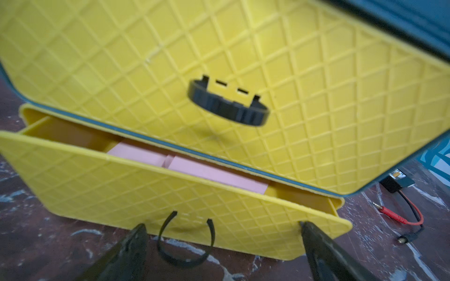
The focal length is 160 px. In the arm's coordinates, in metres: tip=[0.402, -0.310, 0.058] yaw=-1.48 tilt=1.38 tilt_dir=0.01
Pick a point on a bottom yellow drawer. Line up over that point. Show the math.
Bottom yellow drawer: at (121, 190)
Where the gripper would land: (218, 236)
Gap right in the picture: about -0.061 m
Gap up in the picture: about 0.009 m
Picture right, in the arm's axes = (cos(yaw), sin(yaw)) = (cos(-1.48), sin(-1.48)) = (0.091, -0.996)
Picture up, in the arm's axes = (-sin(yaw), cos(yaw)) = (0.996, 0.091)
Move = gap right * picture right + gap up * picture up = -0.061 * (0.091, -0.996) + 0.009 * (0.996, 0.091) = (0.003, 0.062) m
Goal = tip + move = (0.402, -0.310) + (0.003, 0.062) = (0.405, -0.248) m
Length of the move = sqrt(0.003^2 + 0.062^2) = 0.062 m
Lined up to begin with (within 0.02 m)? 0.062 >= 0.02, so no
